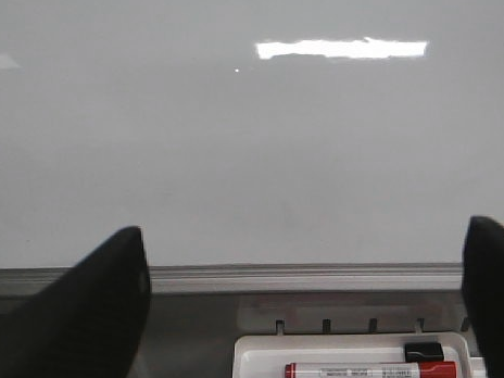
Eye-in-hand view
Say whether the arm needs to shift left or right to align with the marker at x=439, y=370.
Right.
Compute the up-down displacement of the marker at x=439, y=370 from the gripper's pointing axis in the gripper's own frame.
0.290 m down.
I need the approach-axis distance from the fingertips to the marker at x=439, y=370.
~0.248 m.
